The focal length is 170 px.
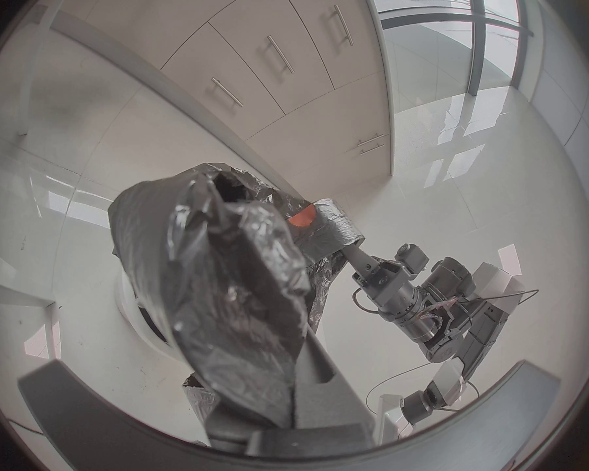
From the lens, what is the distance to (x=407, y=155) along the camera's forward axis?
3.543ft

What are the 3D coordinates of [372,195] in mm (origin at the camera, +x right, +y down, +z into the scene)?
(563, -287, 1149)

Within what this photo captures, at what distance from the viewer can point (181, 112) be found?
20.14 inches

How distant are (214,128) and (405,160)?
1.282 m

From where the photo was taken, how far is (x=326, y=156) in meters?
0.878

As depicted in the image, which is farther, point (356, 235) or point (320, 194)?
point (320, 194)

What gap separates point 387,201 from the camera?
108.9 cm

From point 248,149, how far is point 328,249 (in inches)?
32.18

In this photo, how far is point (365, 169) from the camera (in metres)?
1.030

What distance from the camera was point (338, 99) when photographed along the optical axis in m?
0.562

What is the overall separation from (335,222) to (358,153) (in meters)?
0.890

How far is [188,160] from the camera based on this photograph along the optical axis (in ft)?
1.681

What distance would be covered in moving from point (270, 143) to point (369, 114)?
489mm

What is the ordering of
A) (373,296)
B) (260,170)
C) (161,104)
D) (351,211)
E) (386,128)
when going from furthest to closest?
1. (351,211)
2. (260,170)
3. (386,128)
4. (161,104)
5. (373,296)

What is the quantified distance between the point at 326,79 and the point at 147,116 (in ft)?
2.107

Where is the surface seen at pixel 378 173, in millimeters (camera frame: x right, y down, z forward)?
(593, -432, 1078)

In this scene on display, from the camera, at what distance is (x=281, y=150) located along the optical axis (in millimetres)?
787

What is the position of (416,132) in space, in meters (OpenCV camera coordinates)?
(1.003, -0.825, 1.070)

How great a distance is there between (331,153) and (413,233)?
718 mm

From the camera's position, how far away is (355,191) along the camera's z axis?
3.984 ft

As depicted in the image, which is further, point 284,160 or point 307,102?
point 284,160

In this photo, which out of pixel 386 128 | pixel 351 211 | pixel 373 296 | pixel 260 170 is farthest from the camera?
pixel 351 211
